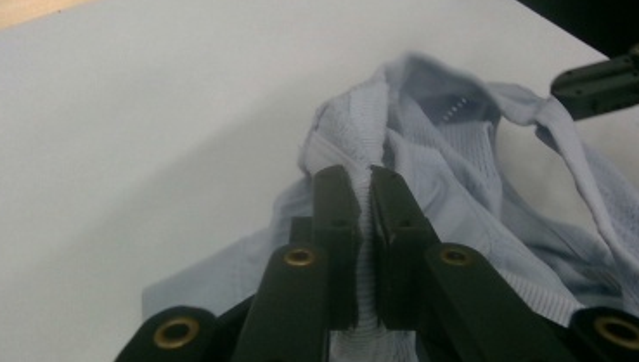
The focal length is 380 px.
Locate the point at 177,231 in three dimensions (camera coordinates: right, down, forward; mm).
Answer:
(-77, 27, 203)

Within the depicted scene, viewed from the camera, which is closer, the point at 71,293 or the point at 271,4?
the point at 71,293

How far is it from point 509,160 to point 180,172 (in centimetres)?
24.5

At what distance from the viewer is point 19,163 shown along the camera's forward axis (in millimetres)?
199

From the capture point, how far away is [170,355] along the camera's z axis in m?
0.053

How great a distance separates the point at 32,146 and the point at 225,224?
117mm

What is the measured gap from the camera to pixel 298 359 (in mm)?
50

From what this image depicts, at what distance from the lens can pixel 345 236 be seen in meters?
0.079

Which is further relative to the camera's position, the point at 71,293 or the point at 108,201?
the point at 108,201

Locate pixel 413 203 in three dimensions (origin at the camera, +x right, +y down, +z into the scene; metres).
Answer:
(0.022, 0.005, 0.087)

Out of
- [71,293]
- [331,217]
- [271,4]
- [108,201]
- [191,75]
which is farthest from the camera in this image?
[271,4]

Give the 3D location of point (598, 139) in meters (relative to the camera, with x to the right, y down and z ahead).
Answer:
(0.253, -0.038, 0.339)

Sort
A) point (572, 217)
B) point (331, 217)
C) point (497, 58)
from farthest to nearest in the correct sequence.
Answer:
point (497, 58) > point (572, 217) > point (331, 217)

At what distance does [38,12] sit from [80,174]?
0.562 feet

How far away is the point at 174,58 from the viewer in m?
0.265

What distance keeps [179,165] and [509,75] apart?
1.021 feet

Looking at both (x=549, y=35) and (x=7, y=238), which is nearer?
(x=7, y=238)

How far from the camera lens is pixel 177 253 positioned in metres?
0.197

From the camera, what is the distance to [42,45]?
242mm

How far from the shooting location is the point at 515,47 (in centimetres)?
38.4

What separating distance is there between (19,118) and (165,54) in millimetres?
98

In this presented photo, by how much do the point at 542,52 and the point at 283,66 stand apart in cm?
28.8

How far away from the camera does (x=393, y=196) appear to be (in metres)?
0.091
